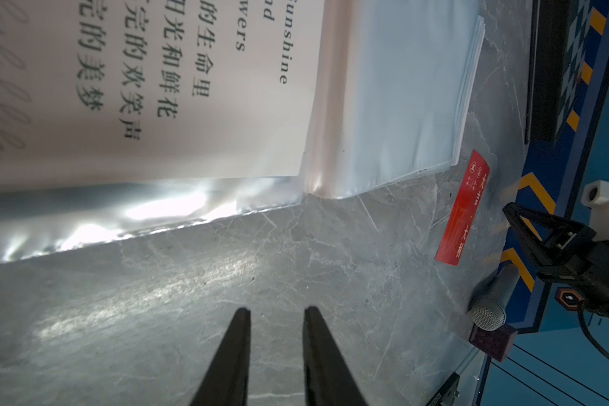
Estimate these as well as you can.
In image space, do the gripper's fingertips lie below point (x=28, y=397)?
No.
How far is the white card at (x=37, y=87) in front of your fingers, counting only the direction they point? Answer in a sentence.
The forward distance from the fingertips along the gripper's axis to the white card at (x=37, y=87) is 2.4 centimeters.
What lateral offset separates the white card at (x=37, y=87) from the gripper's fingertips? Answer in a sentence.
The sideways correction needed to align the end effector with the white card at (x=37, y=87) is 7.3 centimeters to the left.
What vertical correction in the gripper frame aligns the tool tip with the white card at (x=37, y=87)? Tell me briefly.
It's 6.8 centimeters up.
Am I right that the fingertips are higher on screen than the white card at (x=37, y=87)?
No.
